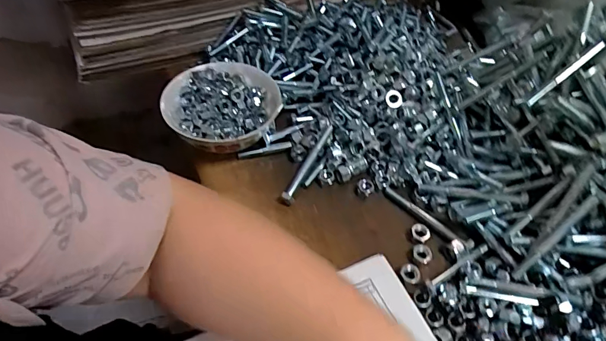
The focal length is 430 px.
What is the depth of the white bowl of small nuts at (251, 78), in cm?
50.3
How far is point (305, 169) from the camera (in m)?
0.475
